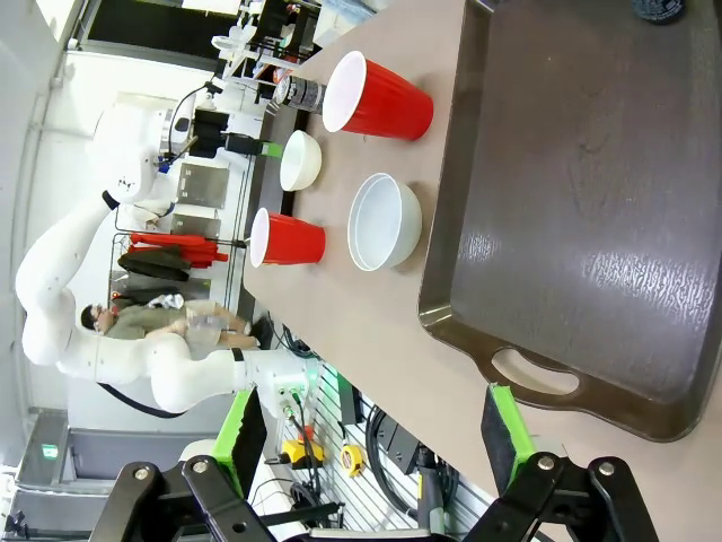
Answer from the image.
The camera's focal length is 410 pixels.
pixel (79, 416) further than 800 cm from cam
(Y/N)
N
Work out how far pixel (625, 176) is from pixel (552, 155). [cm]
About 7.4 cm
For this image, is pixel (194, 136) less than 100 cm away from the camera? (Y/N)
Y
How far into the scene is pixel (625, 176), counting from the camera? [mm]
About 248 mm
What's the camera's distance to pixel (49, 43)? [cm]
About 271.1 cm
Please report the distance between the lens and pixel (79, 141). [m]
About 3.427 m
